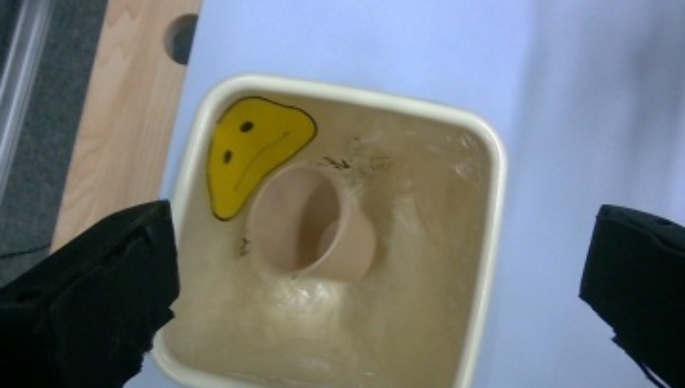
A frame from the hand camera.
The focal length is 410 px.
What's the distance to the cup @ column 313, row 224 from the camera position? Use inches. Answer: 12.8 in.
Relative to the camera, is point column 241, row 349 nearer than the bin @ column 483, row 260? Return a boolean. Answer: False
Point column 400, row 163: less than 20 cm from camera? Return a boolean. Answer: False
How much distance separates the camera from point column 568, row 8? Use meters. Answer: 0.356 m.
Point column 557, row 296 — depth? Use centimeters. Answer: 33.4 cm.
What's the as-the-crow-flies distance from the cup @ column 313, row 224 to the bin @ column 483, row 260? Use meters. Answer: 0.157 m.
